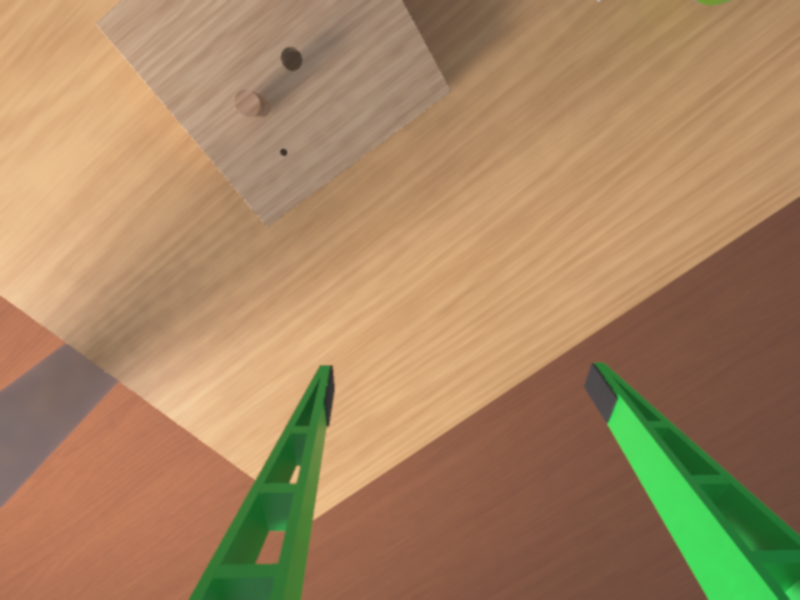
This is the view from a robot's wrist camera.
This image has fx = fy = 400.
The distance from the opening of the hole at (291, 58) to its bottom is 16 millimetres.
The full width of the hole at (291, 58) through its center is 14 millimetres.
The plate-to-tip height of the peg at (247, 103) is 33 millimetres.
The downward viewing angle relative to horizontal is 66 deg.
